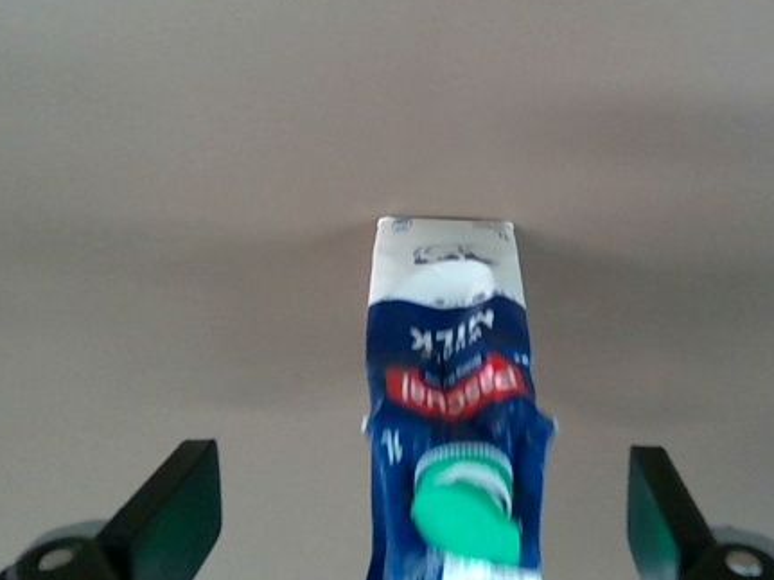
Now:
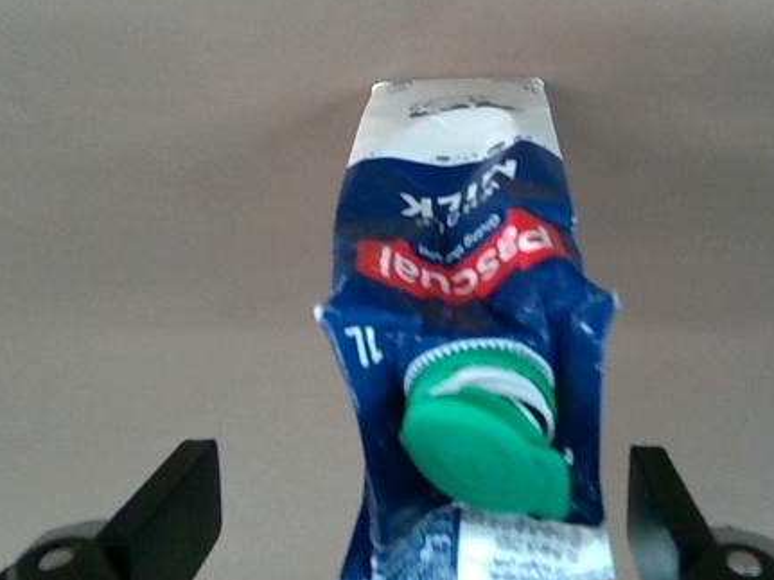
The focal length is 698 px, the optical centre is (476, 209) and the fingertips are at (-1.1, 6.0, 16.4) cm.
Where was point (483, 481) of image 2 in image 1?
[464, 542]
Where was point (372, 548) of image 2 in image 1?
out of view
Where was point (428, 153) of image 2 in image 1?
[429, 297]
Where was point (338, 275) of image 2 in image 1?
[375, 399]
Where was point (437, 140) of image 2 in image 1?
[435, 287]
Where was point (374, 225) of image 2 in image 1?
[393, 356]
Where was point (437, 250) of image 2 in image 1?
[436, 376]
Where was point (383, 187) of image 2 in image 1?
[397, 324]
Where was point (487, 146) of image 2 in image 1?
[472, 294]
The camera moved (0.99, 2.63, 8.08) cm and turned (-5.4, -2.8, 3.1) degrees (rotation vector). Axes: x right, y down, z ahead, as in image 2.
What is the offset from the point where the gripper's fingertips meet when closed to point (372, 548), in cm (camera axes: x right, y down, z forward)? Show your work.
In image 1: out of view, so can't triangulate
Depth by eye ≈ 14.9 cm
Right of the camera = (x - centre x) × depth / focal length = (372 - 476) × 14.9 / 698 = -2.2 cm
Down from the camera = (y - centre y) × depth / focal length = (548 - 209) × 14.9 / 698 = 7.2 cm
From the fingertips = (right, down, depth) - fingertips = (-2.2, 7.2, 14.9) - (-1.1, 6.0, 16.4) = (-1.1, 1.2, -1.5) cm
Between the fingers? maybe
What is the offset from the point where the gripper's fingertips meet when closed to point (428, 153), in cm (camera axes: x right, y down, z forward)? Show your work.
In image 1: (429, 297)
Lens distortion: small
Corrected for the turn = (429, 297) rotated by (5.4, 2.8, -3.1) degrees = (466, 232)
Disparity in y = 232 - 153 = 79 px
Pixels from centre = 232 - 209 = 23 px
Depth = (focal length × move down - pixels from centre × move ahead) / disparity = (698 × 2.63 - 23 × 8.08) / 79 = (1835.74 - 185.84) / 79 = 1649.9 / 79 = 20.9 cm
Right of the camera = (x - centre x) × depth / focal length = (428 - 476) × 20.9 / 698 = -1.4 cm
Down from the camera = (y - centre y) × depth / focal length = (153 - 209) × 20.9 / 698 = -1.7 cm
From the fingertips = (right, down, depth) - fingertips = (-1.4, -1.7, 20.9) - (-1.1, 6.0, 16.4) = (-0.3, -7.7, 4.5) cm
Between the fingers? no
